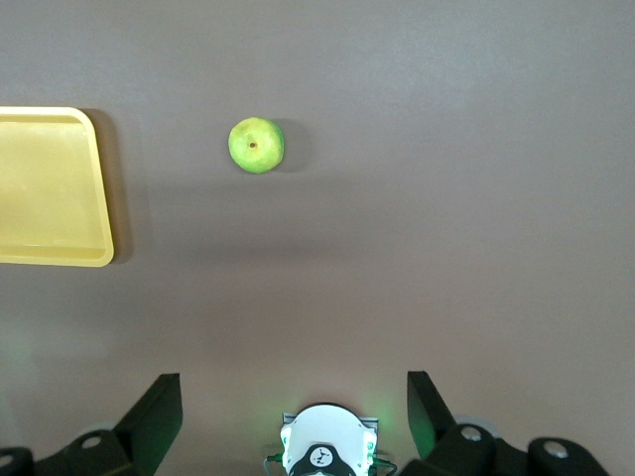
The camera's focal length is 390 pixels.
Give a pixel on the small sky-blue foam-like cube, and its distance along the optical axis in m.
I don't see the small sky-blue foam-like cube anywhere in the frame.
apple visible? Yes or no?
yes
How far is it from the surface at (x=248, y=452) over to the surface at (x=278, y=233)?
0.490 meters
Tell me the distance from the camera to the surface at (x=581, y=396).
Roughly 0.675 meters from the viewpoint.
